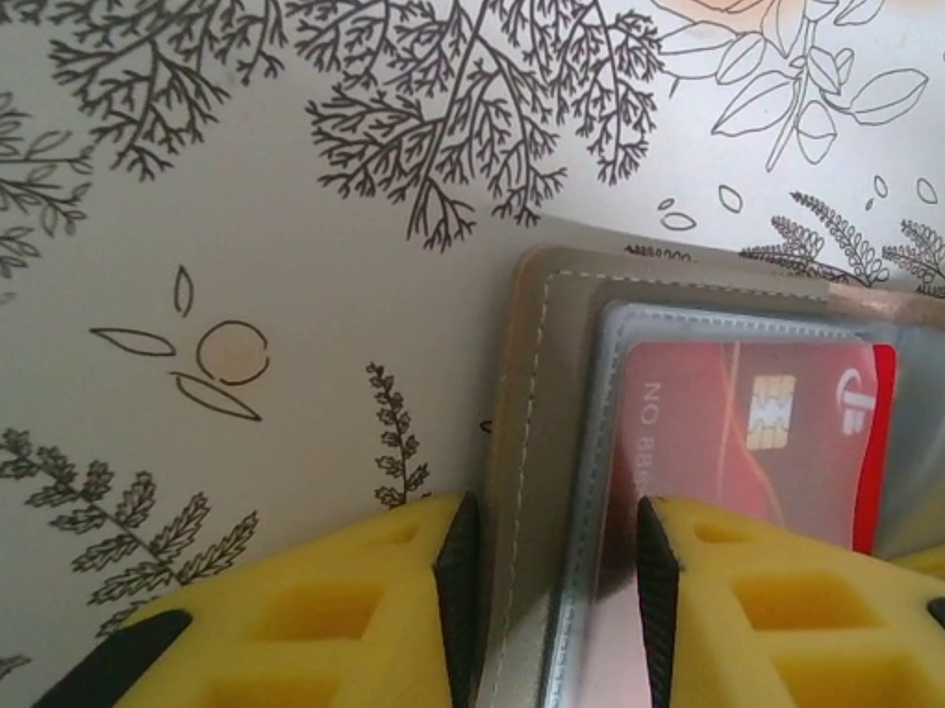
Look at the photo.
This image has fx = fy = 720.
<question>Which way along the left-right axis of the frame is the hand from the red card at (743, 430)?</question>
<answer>Left.</answer>
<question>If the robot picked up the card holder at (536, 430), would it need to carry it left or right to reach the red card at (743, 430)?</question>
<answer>Right.</answer>
